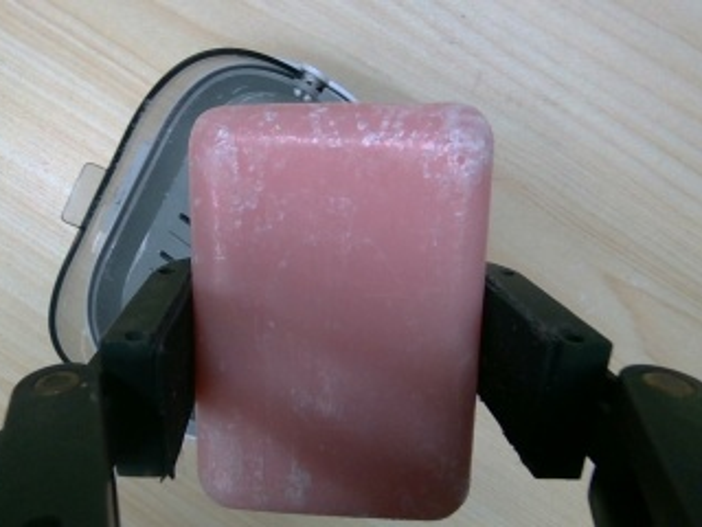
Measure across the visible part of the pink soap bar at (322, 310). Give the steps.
Physical size: about 4.9 cm
Edges: (196, 310), (479, 310)
Size in the image = 479 - 196 = 283 px
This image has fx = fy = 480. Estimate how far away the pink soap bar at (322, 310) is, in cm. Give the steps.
Distance from the camera = focal length * physical size / size in the image = 480 * 4.9 / 283 = 8.3 cm
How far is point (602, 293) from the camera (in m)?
0.194
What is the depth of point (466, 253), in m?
0.077
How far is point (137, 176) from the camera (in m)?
0.168
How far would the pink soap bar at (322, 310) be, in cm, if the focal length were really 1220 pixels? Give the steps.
Distance from the camera = focal length * physical size / size in the image = 1220 * 4.9 / 283 = 21.1 cm
